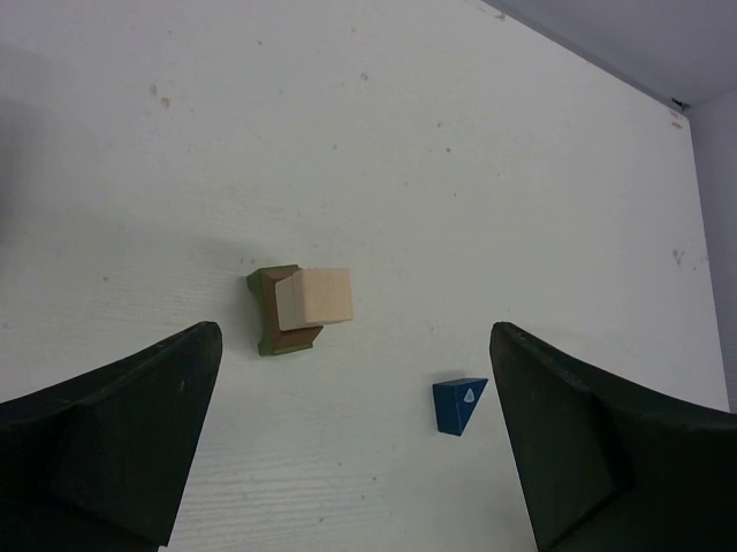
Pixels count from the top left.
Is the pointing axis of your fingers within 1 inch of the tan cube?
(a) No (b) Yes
a
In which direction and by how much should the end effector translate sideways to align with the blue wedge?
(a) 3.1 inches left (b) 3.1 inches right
b
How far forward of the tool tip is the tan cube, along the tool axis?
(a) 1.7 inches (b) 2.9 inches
b
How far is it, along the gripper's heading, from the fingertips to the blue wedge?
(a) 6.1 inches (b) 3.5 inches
b
